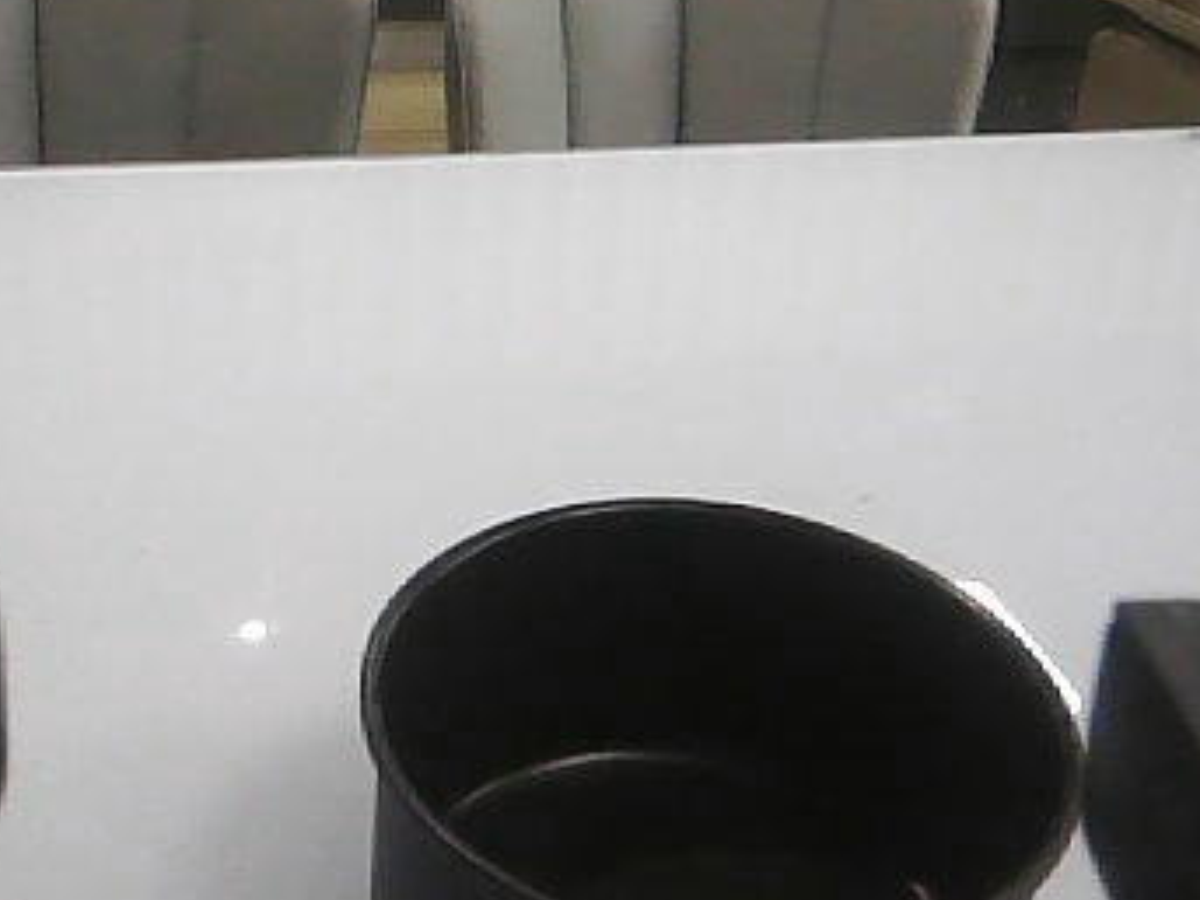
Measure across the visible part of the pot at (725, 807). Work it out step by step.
Physical span ~ 14.9 cm
Edge pixels: (376, 854), (1061, 854)
Apparent span = 1061 - 376 = 685 px
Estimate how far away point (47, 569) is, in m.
0.58
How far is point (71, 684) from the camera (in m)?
0.53
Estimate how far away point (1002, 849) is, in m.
0.41
